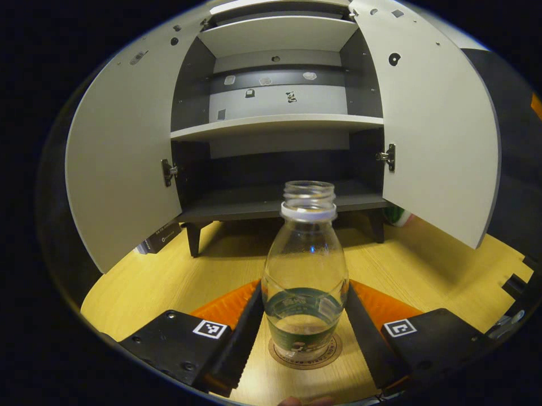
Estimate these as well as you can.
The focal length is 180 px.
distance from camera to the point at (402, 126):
22.9 cm
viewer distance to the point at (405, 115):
21.4 cm
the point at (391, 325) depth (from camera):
5.4 cm
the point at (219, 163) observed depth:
56.5 cm
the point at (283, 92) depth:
52.1 cm
